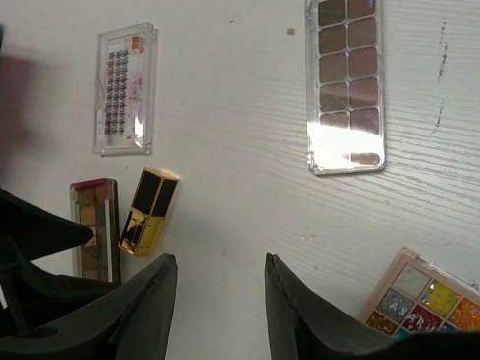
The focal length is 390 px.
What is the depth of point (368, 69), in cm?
26.7
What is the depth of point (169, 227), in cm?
34.3
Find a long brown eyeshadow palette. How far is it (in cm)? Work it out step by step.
Position in the image: (345, 71)
Endpoints: (307, 78), (381, 76)
Span in pixels = √((381 − 307)² + (78 − 76)²) = 74 px
Physical span ≈ 5.3 cm
Distance from the camera = focal length × physical span / span in pixels = 390 × 5.3 / 74 = 27.9 cm
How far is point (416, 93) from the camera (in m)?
0.26
